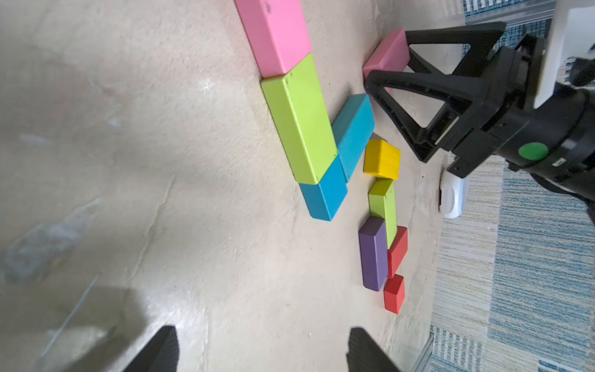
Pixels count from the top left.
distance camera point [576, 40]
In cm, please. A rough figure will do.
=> 17 centimeters
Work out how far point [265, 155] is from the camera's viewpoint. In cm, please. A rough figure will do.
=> 13 centimeters
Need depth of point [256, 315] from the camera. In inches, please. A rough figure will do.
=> 6 inches
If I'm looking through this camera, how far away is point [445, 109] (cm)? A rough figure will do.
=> 22 centimeters
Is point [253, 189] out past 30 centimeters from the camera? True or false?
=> False
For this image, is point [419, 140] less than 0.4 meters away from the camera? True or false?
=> True
